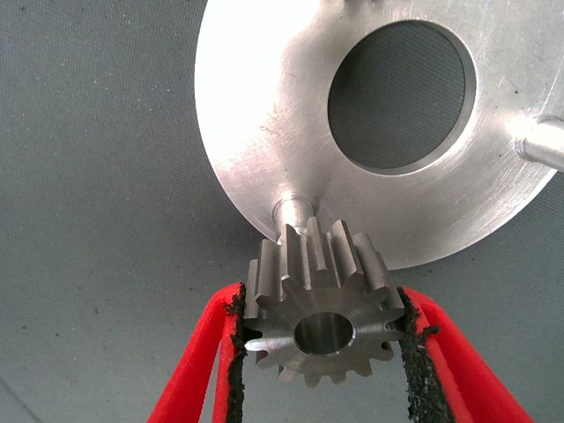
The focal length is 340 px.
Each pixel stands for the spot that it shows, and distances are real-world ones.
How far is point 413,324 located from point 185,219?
0.094m

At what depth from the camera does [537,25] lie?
0.107 meters

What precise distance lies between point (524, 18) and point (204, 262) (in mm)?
142

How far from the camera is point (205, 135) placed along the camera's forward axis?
0.388 feet

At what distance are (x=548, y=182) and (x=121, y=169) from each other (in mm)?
169

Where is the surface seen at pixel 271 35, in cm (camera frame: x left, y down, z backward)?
(0.5, -5.5, -10.4)

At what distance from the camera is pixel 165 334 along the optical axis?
16.5 centimetres

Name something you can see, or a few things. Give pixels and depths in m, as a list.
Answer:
- carrier pin [291,213]: 0.123 m
- gear [321,322]: 0.090 m

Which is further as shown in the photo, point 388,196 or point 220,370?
point 388,196

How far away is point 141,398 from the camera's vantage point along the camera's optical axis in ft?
0.609

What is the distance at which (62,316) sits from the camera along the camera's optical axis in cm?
15.7

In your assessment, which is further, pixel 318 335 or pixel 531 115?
pixel 531 115

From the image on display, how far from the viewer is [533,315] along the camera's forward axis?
6.80 inches

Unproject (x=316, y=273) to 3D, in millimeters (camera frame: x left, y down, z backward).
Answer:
(-7, 13, -78)

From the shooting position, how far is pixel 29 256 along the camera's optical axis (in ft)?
0.464

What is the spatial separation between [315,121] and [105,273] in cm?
11.0

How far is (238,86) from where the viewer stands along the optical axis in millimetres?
111

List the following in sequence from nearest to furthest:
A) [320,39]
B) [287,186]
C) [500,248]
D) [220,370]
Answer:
[220,370] → [320,39] → [287,186] → [500,248]
